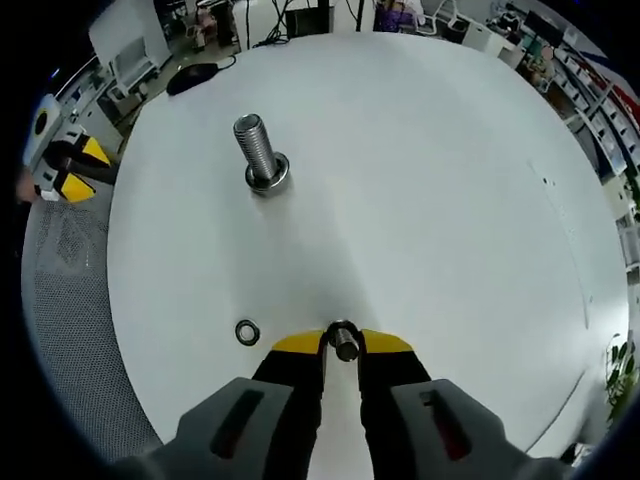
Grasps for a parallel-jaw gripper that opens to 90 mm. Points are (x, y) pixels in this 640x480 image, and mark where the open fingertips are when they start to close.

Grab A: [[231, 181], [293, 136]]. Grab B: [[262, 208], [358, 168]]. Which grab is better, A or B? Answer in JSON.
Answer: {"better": "A", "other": "misses"}

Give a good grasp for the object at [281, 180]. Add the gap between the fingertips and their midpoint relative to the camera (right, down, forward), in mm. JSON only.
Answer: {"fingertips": [[218, 169], [301, 138]], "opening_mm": 64, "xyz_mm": [-53, -61, 134]}

